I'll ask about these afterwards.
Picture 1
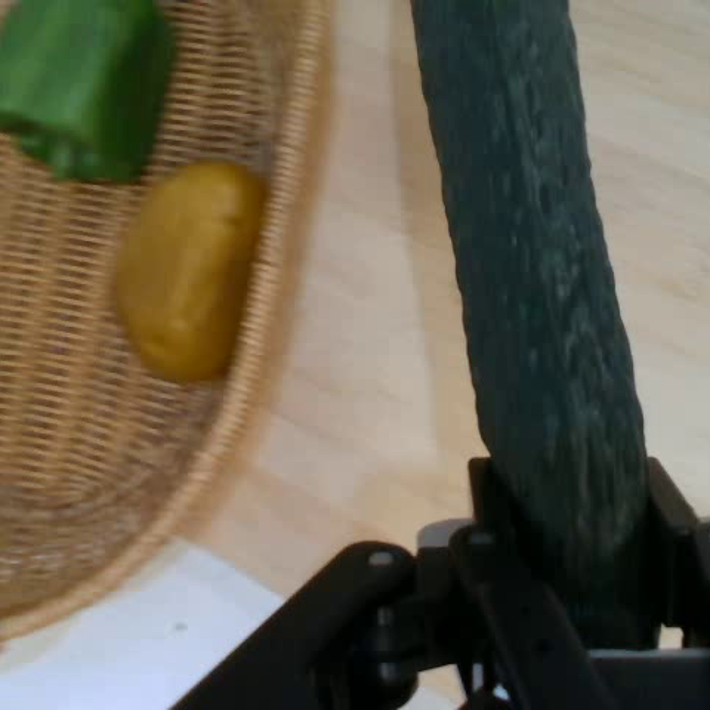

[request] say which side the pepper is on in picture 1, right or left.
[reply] left
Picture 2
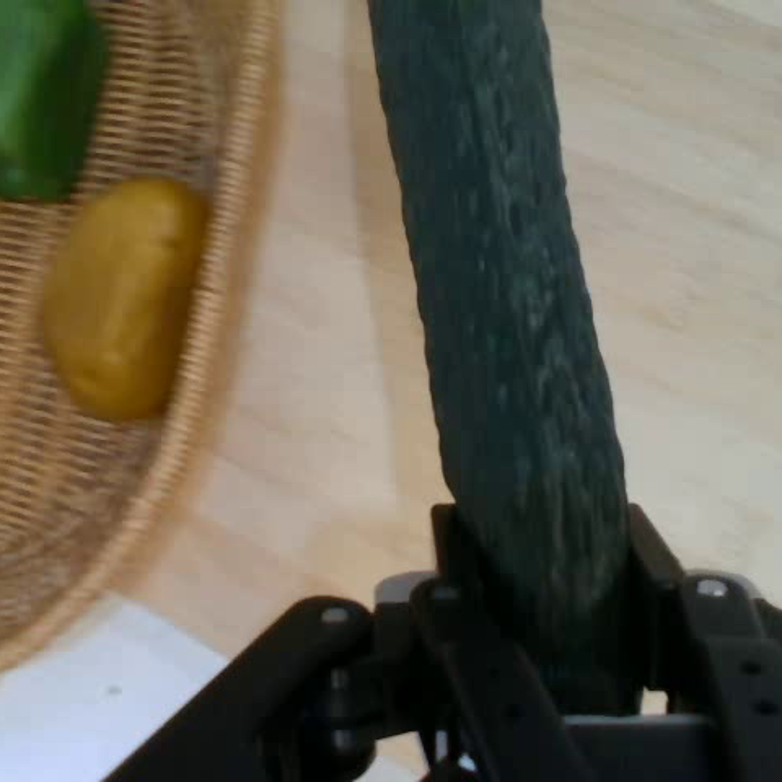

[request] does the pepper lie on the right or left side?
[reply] left
